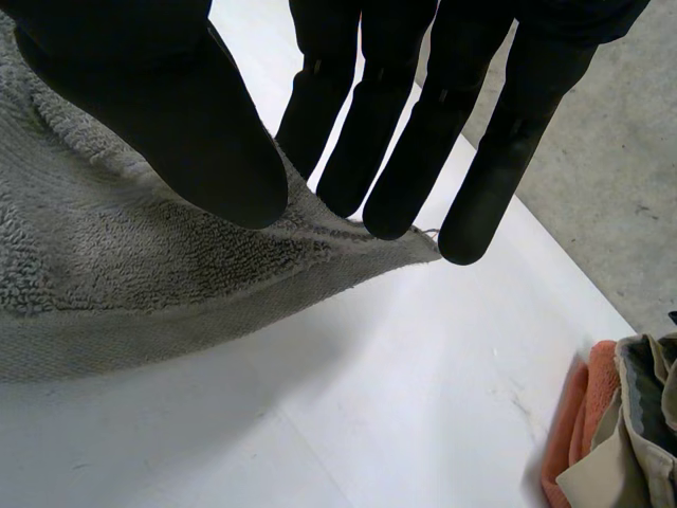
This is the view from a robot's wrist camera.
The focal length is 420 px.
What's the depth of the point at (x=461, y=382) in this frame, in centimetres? It's 26.0 centimetres away.
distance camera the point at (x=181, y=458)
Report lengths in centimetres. The camera is 14.3 centimetres from the point at (x=181, y=458).
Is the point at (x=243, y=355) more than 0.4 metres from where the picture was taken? No.
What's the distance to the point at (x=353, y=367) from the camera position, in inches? The camera is 8.4 inches from the point at (x=353, y=367).
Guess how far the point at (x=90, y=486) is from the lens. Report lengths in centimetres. 12.4 centimetres from the camera.
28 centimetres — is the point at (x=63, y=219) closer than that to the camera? Yes.
